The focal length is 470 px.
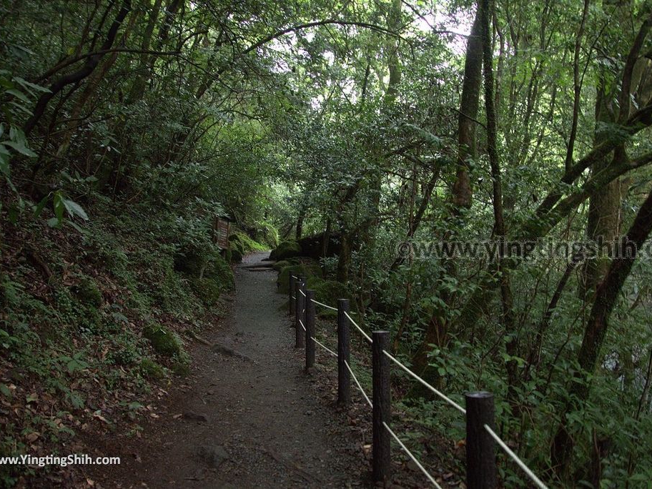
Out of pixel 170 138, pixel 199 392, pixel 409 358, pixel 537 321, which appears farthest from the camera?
pixel 170 138

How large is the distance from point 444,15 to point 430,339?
5.66m

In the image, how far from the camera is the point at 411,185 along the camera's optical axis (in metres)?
10.7

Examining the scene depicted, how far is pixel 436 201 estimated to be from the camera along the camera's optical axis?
293 inches

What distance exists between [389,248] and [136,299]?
5700 mm

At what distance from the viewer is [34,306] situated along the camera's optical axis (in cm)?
510

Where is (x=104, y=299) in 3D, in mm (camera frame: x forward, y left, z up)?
(6734, 3184, -785)

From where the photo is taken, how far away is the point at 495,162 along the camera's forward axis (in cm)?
540

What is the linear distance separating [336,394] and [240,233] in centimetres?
1963

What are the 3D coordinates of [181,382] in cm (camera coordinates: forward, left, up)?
(635, 196, -188)

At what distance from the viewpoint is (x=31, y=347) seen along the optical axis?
459cm

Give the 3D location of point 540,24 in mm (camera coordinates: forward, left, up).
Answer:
(7249, -3369, 3446)

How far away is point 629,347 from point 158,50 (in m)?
7.98

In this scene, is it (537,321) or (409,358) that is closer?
(537,321)

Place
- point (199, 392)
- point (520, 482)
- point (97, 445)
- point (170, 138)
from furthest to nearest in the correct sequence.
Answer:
1. point (170, 138)
2. point (199, 392)
3. point (97, 445)
4. point (520, 482)

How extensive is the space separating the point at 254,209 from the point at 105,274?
56.4 ft

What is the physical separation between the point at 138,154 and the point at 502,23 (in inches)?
299

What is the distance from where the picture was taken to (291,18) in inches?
304

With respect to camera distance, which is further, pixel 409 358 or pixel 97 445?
pixel 409 358

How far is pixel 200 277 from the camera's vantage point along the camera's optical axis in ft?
38.1

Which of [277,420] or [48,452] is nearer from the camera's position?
[48,452]

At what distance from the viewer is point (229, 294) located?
13.8m

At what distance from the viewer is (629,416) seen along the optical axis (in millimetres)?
4548
